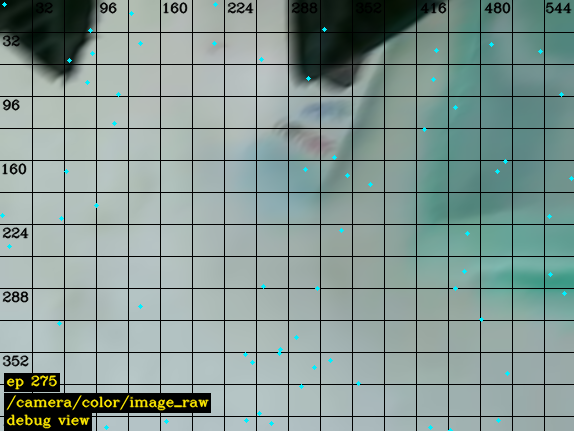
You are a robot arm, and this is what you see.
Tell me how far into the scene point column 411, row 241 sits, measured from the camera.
The depth is 188 mm.
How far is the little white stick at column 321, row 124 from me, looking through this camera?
The camera is 182 mm from the little white stick at column 321, row 124.
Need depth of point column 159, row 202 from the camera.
The depth is 173 mm.
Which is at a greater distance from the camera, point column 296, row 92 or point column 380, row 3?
Point column 296, row 92 is farther.
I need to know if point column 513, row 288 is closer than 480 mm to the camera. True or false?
True.
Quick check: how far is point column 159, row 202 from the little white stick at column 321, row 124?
39 mm or so.
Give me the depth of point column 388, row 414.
That's 184 mm.
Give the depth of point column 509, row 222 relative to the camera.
Approximately 193 mm.
